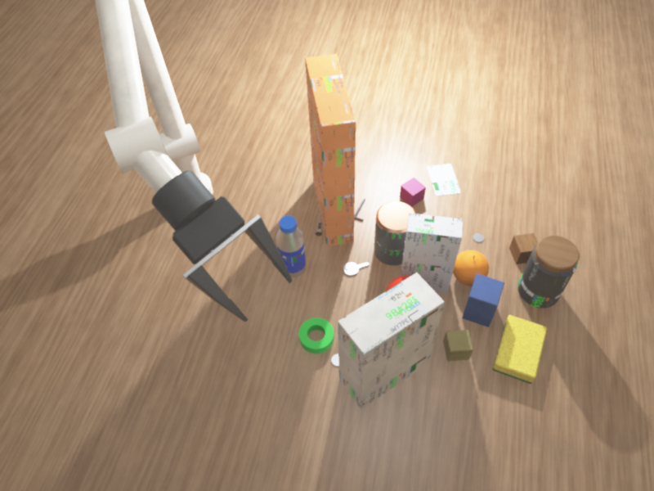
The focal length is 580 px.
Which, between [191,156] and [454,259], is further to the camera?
[191,156]

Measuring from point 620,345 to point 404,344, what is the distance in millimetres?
421

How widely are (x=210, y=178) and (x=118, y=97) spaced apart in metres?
0.505

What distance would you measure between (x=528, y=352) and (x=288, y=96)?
0.829 meters

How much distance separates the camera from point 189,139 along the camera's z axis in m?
1.092

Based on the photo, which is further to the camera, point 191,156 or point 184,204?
point 191,156

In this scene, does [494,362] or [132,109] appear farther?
[494,362]

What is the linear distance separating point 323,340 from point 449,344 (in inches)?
8.41

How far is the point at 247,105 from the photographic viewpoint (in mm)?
1403

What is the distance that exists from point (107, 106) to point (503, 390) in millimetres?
1113

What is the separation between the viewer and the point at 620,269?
1091 mm

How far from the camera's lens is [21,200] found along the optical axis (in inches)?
48.77

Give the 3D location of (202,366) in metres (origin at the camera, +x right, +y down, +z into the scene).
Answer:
(-0.215, 0.208, 0.996)

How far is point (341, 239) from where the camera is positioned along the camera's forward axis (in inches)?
44.51

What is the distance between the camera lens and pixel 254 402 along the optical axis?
3.134 feet

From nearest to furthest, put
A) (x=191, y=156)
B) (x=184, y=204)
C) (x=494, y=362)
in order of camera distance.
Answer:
(x=184, y=204)
(x=494, y=362)
(x=191, y=156)

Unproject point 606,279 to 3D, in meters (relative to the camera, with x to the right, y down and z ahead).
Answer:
(0.523, 0.064, 1.079)

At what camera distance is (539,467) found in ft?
2.891

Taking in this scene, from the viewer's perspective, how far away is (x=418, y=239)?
3.135ft

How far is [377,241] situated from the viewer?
1079 mm

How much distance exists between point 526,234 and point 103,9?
0.810 m

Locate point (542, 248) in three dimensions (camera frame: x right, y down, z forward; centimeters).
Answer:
(36.2, 0.5, 96.8)

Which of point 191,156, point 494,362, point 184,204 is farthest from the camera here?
point 191,156
